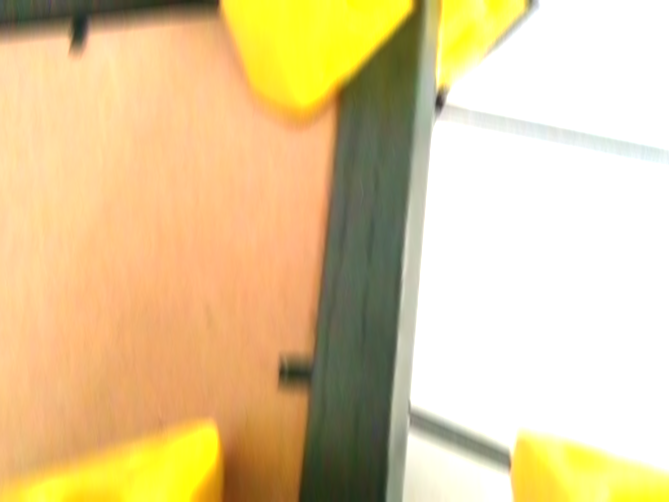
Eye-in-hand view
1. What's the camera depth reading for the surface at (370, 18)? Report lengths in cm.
~8.3cm
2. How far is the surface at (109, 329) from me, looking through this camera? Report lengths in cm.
~11.0cm
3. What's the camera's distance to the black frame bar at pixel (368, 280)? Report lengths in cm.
~8.8cm
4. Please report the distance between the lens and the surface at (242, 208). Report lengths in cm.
~10.5cm
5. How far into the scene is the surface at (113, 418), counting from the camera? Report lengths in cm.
~10.5cm
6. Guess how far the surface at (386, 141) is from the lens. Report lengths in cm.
~9.0cm
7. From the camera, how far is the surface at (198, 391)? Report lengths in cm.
~9.9cm
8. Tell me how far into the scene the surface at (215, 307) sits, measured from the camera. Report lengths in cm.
~10.3cm
